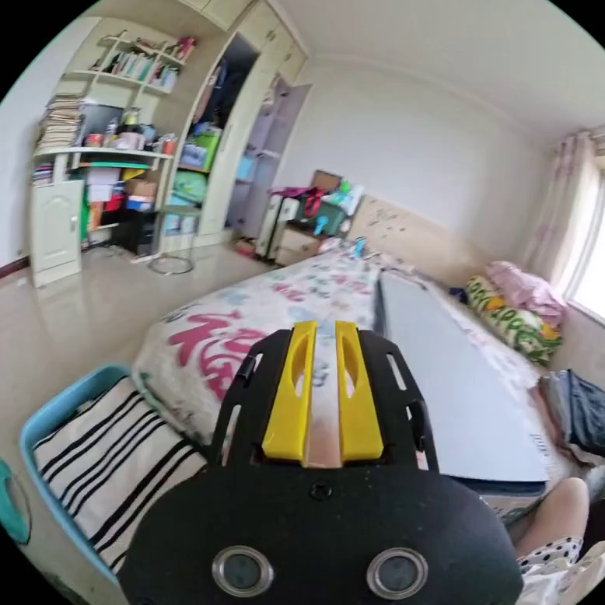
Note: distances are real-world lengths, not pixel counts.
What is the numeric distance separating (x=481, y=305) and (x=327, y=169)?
10.817 feet

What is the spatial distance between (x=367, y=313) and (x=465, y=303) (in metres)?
2.521

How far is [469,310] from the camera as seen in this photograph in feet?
8.228

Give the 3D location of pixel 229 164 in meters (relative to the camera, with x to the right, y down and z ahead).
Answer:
(-1.305, -2.374, 3.282)

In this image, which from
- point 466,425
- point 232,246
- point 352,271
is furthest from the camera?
point 232,246

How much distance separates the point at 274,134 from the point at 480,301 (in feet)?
14.981

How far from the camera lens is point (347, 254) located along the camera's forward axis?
111.45 inches

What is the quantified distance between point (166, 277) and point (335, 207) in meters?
2.660

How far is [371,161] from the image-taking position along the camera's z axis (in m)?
3.196

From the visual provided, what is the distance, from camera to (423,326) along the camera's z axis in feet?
4.411

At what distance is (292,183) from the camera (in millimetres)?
3766

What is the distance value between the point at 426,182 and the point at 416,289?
2.126 meters

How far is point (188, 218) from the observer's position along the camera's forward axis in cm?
344.9

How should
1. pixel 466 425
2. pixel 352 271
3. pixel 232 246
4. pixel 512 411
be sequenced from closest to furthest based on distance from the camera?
pixel 466 425 < pixel 512 411 < pixel 352 271 < pixel 232 246

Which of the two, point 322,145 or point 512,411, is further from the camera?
point 322,145

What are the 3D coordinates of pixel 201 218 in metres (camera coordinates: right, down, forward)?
(-1.786, -1.489, 3.524)

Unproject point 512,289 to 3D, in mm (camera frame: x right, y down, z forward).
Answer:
(2438, -207, 1818)

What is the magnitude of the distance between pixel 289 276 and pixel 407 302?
1.005 m

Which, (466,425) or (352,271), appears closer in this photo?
(466,425)

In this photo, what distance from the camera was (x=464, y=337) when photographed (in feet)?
4.699

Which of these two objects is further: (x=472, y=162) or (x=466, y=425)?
(x=472, y=162)

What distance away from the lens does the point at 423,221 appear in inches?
125.37

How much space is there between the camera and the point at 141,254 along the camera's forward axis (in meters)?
2.933
